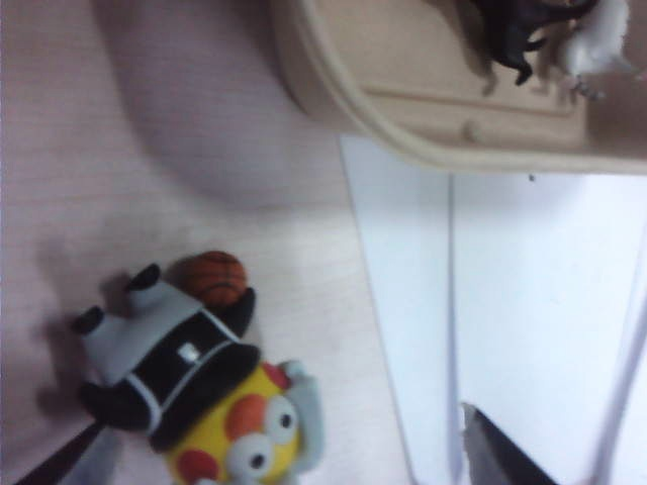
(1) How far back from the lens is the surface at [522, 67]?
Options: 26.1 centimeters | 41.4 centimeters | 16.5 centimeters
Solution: 16.5 centimeters
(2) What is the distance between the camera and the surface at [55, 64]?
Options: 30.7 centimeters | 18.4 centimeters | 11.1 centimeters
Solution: 11.1 centimeters
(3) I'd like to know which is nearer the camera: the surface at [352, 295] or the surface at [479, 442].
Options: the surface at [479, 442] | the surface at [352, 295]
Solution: the surface at [479, 442]
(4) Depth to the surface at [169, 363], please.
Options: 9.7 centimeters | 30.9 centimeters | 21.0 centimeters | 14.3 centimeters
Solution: 9.7 centimeters
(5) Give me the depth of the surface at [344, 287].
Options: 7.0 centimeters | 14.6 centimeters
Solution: 14.6 centimeters
